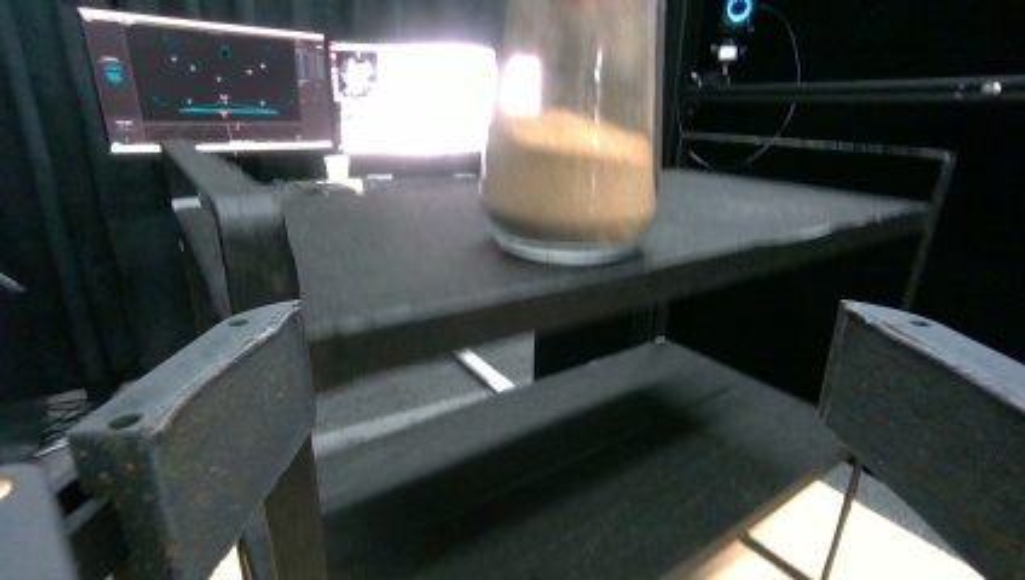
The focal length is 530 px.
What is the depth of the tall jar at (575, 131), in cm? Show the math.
Actual size ~ 4.7 cm
Edge pixels: (492, 130), (654, 133)
Size in the image = sqrt((654 - 492)**2 + (133 - 130)**2) = 162 px
Distance from the camera = focal length * actual size / size in the image = 530 * 4.7 / 162 = 15.4 cm
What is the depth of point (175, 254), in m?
1.592
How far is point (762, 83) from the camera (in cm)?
118.2
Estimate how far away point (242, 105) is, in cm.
141.3
